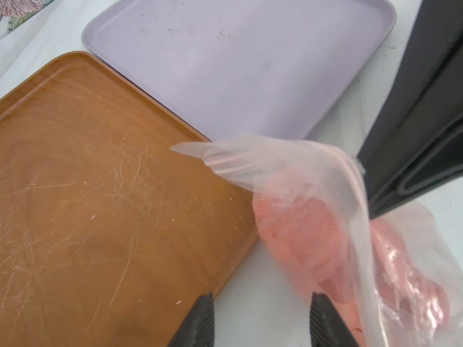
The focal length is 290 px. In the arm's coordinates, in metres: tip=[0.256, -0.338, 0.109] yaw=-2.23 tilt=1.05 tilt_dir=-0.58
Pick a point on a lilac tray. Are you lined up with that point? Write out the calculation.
Lilac tray: at (240, 38)
Going straight down, the gripper lands at: (286, 329)
Error right in the picture ≈ -0.037 m
Error up in the picture ≈ 0.251 m
Picture right, in the arm's axes = (cos(yaw), sin(yaw)) = (cos(-2.23), sin(-2.23)) = (-0.612, -0.790)
Picture up, in the arm's axes = (-sin(yaw), cos(yaw)) = (0.790, -0.612)
Move = error right · picture right + error up · picture up = -0.037 · (-0.612, -0.790) + 0.251 · (0.790, -0.612) = (0.221, -0.124) m
Goal = tip + move = (0.256, -0.338) + (0.221, -0.124) = (0.477, -0.462) m
Distance to move = √(0.221² + (-0.124)²) = 0.253 m
Lined up (within 0.02 m)? 0.253 ≥ 0.02, so no
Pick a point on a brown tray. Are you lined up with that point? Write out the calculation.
Brown tray: at (63, 234)
Going straight down, the gripper lands at: (286, 329)
Error right in the picture ≈ -0.173 m
Error up in the picture ≈ 0.062 m
Picture right, in the arm's axes = (cos(yaw), sin(yaw)) = (cos(-2.23), sin(-2.23)) = (-0.612, -0.790)
Picture up, in the arm's axes = (-sin(yaw), cos(yaw)) = (0.790, -0.612)
Move = error right · picture right + error up · picture up = -0.173 · (-0.612, -0.790) + 0.062 · (0.790, -0.612) = (0.155, 0.099) m
Goal = tip + move = (0.256, -0.338) + (0.155, 0.099) = (0.411, -0.239) m
Distance to move = √(0.155² + 0.099²) = 0.184 m
Lined up (within 0.02 m)? 0.184 ≥ 0.02, so no
